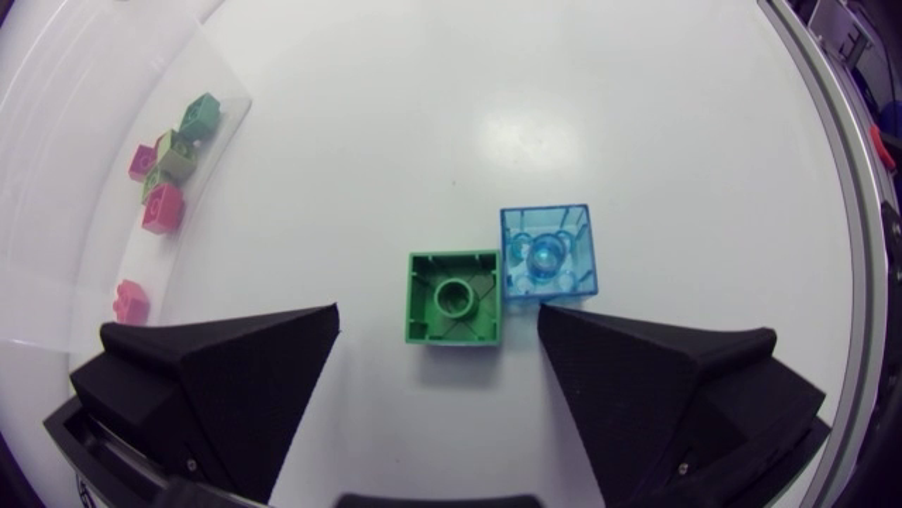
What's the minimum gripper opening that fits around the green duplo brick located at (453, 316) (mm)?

33 mm

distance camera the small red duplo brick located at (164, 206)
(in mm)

Estimated at 161 mm.

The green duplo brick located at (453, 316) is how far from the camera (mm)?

About 102 mm.

